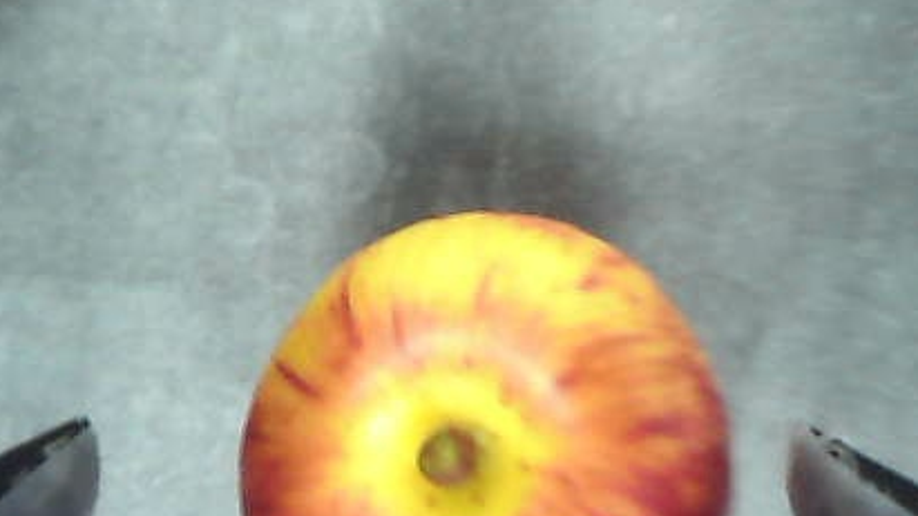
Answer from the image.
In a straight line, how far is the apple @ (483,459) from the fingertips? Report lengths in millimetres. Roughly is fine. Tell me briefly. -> The fingertips are 3 millimetres from the apple @ (483,459).
